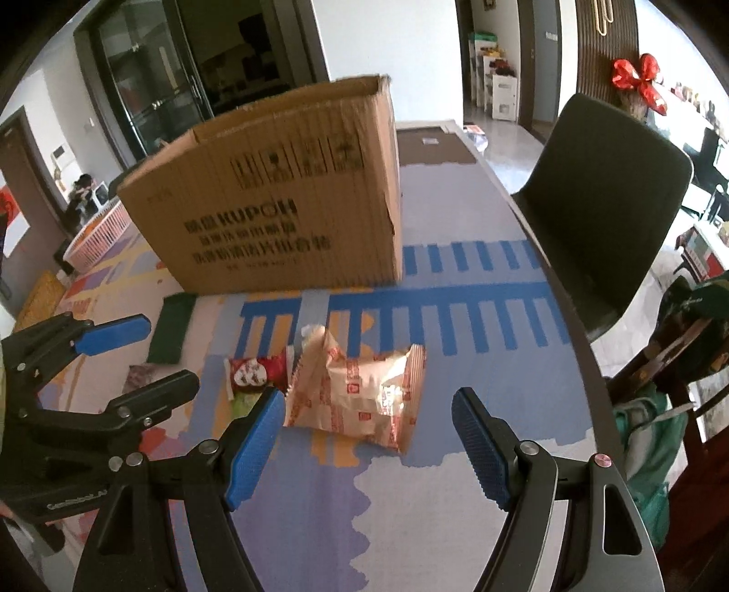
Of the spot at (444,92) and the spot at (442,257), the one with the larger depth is the spot at (444,92).
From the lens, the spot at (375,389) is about 6.0 inches away.
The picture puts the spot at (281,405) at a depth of 4.2 inches.
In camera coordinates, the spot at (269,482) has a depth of 6.1 inches.
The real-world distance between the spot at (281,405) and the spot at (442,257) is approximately 7.7 inches.
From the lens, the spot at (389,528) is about 5.1 inches away.
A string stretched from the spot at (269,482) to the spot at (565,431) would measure 7.9 inches.
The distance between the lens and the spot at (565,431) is 5.5 inches.
